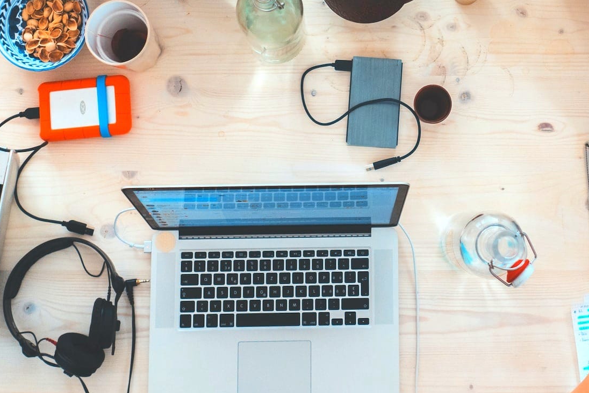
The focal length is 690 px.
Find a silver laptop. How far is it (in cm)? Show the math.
Pixel: (272, 295)
Endpoints: (152, 298), (395, 293)
Size in pixels = √((395 - 152)² + (298 - 293)²) = 243 px
Actual size ≈ 34.7 cm
Depth = focal length · actual size / size in pixels = 690 · 34.7 / 243 = 98.5 cm
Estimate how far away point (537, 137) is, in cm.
105.4
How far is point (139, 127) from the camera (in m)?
1.049
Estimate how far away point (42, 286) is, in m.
1.014
